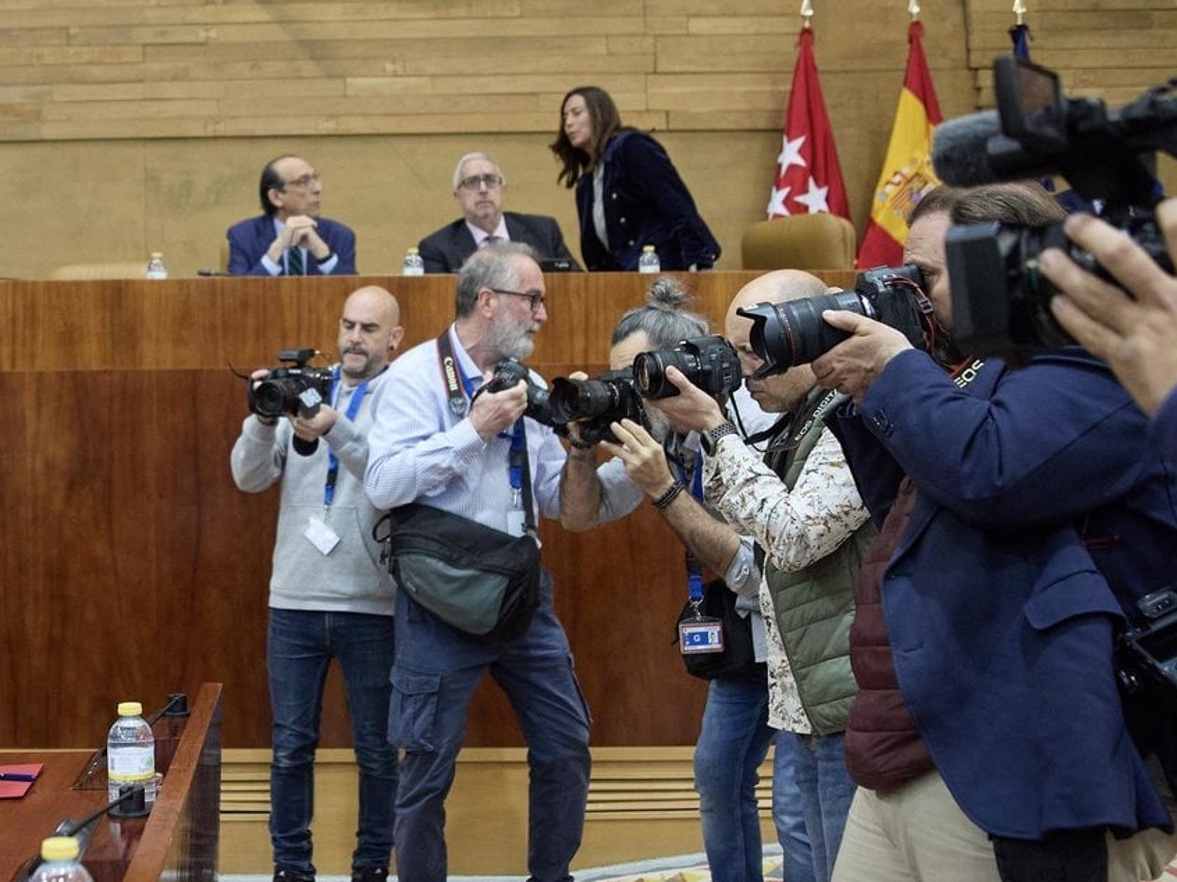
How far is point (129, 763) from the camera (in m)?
1.962
